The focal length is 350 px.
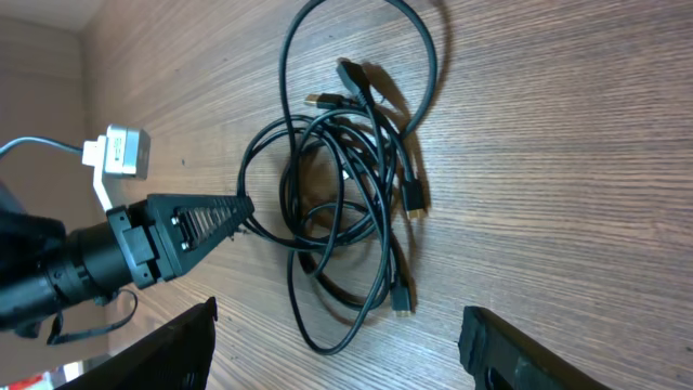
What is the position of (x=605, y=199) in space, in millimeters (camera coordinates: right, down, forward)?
(139, 3, 184)

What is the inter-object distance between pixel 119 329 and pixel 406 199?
2.782 ft

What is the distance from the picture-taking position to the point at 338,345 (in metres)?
0.302

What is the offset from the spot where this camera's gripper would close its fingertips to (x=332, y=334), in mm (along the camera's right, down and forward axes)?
(-9, 97, 236)

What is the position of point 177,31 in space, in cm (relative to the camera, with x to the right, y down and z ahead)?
(-23.3, -22.8, 49.0)

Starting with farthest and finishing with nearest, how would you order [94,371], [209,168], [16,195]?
1. [16,195]
2. [209,168]
3. [94,371]

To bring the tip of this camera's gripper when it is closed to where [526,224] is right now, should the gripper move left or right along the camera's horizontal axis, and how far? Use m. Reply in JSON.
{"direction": "right", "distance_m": 0.111}

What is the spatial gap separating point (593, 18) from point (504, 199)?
106 mm

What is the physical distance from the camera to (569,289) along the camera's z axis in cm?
19.9

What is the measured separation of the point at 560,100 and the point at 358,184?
5.55 inches

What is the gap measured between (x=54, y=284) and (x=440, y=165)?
29.5 centimetres

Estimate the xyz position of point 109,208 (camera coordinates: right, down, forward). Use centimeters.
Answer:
(-18.3, 1.1, 27.4)

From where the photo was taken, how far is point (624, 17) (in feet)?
0.567

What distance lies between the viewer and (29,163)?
756mm

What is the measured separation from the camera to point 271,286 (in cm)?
39.1

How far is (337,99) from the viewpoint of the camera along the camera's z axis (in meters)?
0.295

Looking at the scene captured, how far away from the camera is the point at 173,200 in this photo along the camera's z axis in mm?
268

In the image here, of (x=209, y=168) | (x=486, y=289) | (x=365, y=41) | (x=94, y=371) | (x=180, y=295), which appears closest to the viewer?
(x=94, y=371)

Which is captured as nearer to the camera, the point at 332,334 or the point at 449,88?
the point at 449,88

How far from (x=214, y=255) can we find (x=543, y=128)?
1.355ft

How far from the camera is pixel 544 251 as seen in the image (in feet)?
0.675

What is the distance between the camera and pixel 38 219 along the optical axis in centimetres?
26.5

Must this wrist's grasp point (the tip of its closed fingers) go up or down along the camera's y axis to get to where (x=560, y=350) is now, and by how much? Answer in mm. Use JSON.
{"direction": "down", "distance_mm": 57}

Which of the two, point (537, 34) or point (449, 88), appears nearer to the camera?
point (537, 34)

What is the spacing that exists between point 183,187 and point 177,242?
0.281 m

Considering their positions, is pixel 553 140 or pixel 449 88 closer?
pixel 553 140

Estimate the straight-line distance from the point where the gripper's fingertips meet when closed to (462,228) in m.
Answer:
0.165
